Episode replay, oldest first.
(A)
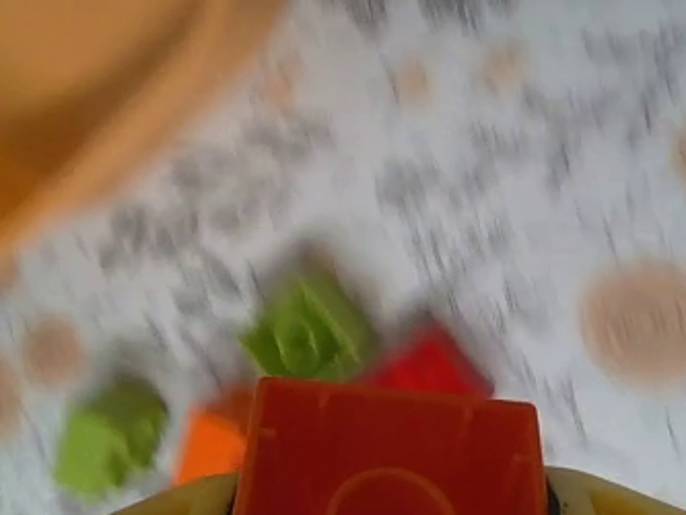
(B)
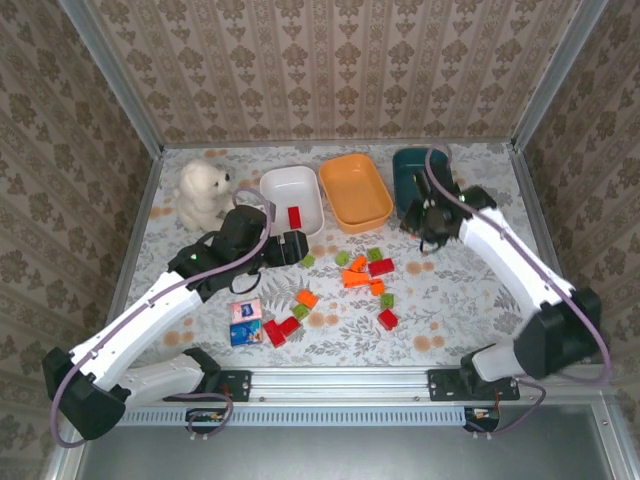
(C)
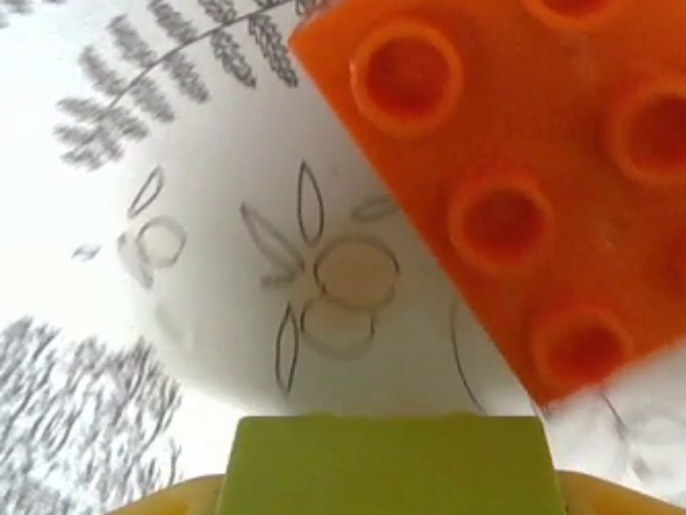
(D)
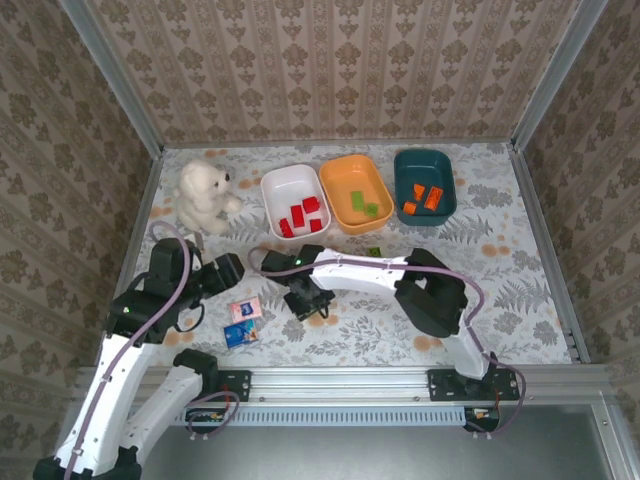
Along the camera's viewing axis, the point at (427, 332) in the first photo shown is 26.7 cm out.
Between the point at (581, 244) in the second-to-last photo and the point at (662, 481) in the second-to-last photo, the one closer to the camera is the point at (581, 244) in the second-to-last photo.
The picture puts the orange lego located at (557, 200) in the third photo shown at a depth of 7.4 cm.
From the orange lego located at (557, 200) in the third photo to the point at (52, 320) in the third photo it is 6.8 cm.
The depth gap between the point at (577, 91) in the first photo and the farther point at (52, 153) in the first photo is 6.1 cm.
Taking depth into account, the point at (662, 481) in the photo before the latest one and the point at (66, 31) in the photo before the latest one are 9.8 cm apart.
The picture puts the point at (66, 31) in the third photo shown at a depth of 8.9 cm.
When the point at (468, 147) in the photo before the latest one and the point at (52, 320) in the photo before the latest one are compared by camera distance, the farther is the point at (52, 320) in the photo before the latest one.
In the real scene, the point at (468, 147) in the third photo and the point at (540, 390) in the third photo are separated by 2.8 cm, point to point.
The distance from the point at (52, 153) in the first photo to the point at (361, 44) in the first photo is 12.5 cm.
